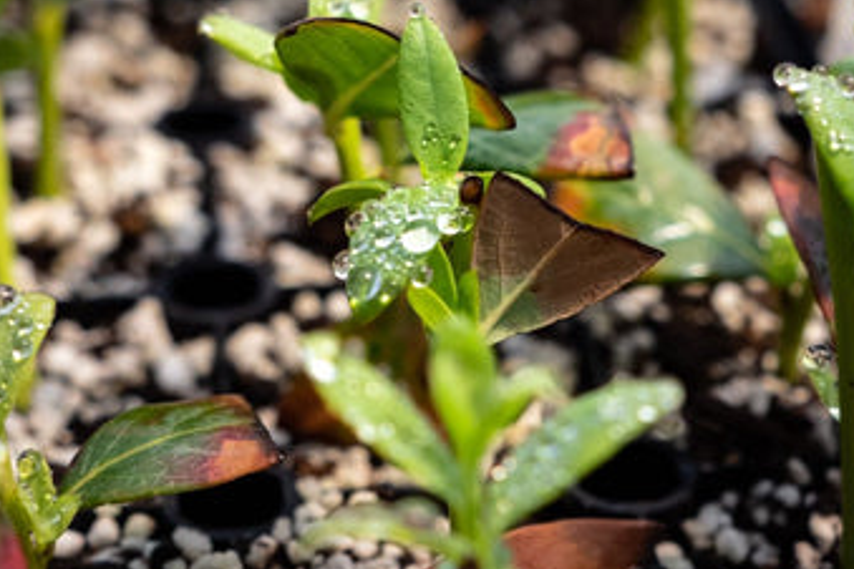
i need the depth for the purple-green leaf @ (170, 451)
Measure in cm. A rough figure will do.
35 centimetres

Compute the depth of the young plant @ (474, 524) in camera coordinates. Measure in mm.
303 millimetres

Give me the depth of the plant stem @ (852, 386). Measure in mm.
351 millimetres

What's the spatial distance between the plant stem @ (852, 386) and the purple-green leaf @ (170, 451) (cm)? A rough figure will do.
9 centimetres

